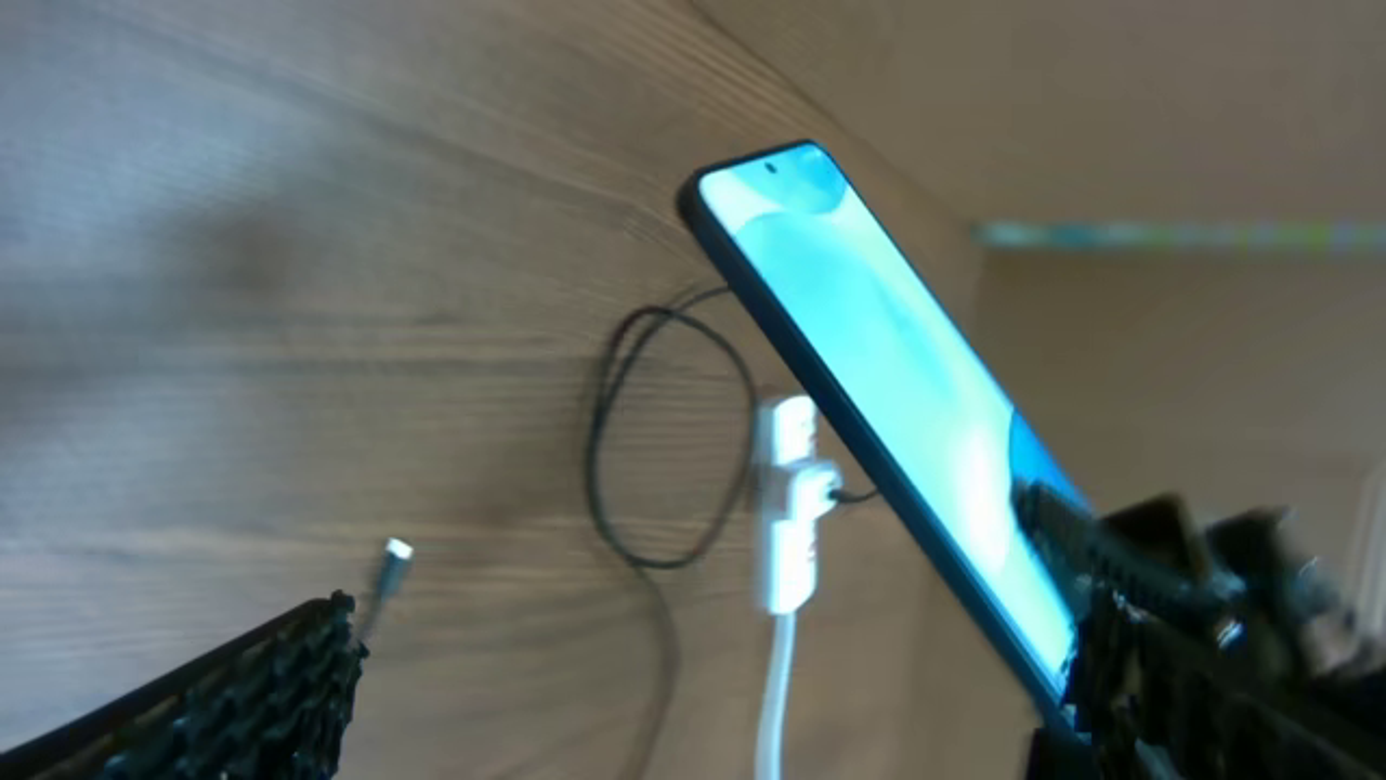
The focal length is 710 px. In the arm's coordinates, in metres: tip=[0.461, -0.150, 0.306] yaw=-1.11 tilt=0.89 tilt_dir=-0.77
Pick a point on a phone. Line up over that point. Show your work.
Phone: at (834, 295)
Spot straight below the gripper: (130, 370)
Error right in the image ≈ 0.088 m
Error up in the image ≈ 0.041 m
Image right, in the arm's axes = (cos(yaw), sin(yaw)) = (cos(-1.11), sin(-1.11)) = (0.445, -0.896)
Image up, in the arm's axes = (-sin(yaw), cos(yaw)) = (0.896, 0.445)
Move = error right × image right + error up × image up = 0.088 × (0.445, -0.896) + 0.041 × (0.896, 0.445) = (0.076, -0.061) m
New position = tip + move = (0.461, -0.150) + (0.076, -0.061) = (0.537, -0.211) m
Length of the move = √(0.076² + (-0.061)²) = 0.097 m
Lined up to begin with (within 0.02 m)? 0.097 ≥ 0.02, so no
